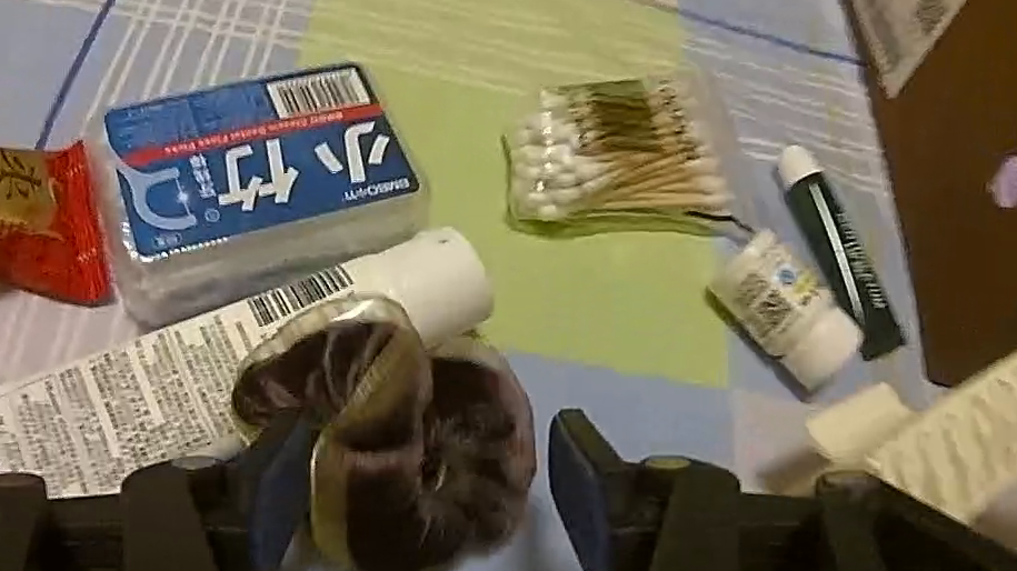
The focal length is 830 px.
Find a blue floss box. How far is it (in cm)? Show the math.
Position in the image: (263, 182)
Edges: (105, 223), (412, 158)
Span in the image = √((412 − 105)² + (223 − 158)²) = 314 px
Actual span ≈ 8.2 cm
Distance = focal length × actual span / span in the image = 830 × 8.2 / 314 = 21.7 cm
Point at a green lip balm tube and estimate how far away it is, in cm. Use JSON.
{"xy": [841, 249], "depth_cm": 26.8}
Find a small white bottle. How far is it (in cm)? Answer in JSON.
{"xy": [781, 306], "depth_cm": 23.3}
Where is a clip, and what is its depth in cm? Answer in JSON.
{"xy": [977, 439], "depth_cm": 15.5}
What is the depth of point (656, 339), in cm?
24.4
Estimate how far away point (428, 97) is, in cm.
27.8
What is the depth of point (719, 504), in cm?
8.9
